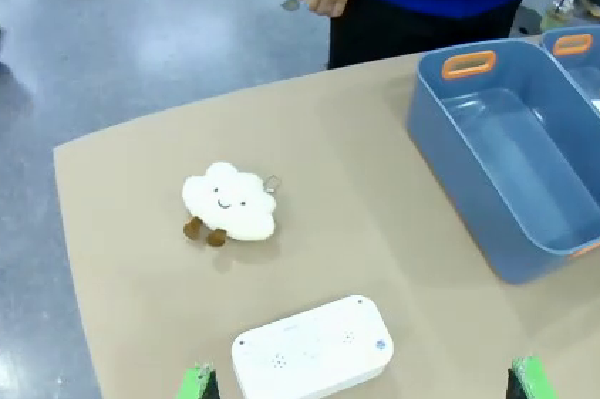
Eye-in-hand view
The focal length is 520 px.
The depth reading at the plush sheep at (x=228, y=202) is fifty centimetres.
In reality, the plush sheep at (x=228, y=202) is nine centimetres wide.
